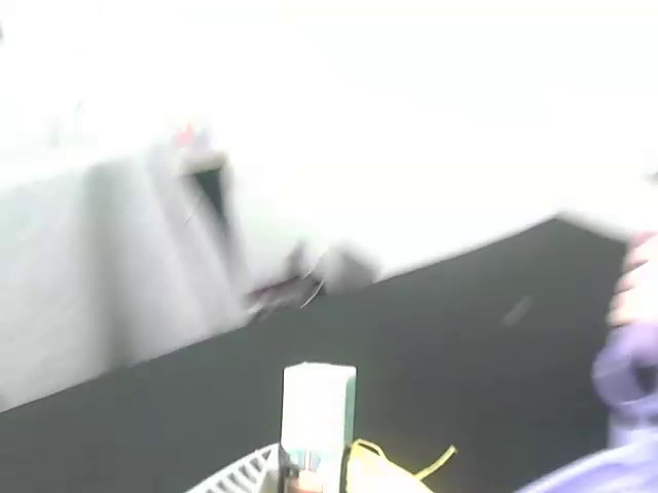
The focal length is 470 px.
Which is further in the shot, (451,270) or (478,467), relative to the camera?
(451,270)

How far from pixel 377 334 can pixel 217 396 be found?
0.143m

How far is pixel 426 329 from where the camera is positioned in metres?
0.405

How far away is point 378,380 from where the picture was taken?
1.221ft

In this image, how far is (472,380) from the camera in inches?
14.31

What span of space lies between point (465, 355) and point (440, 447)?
0.081 metres

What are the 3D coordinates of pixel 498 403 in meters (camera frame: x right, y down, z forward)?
(0.133, 0.120, 0.346)

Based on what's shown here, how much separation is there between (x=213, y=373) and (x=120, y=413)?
77 mm

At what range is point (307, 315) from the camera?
1.414 feet

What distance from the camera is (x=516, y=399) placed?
347mm

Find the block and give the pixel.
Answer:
(320, 416)

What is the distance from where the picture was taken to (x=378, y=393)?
0.363 metres

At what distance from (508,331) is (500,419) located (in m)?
0.081

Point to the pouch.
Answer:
(627, 381)

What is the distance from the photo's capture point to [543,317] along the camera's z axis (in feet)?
1.307

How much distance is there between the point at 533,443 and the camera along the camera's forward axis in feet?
1.050

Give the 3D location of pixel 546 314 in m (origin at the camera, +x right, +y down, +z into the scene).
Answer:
(0.195, 0.063, 0.401)
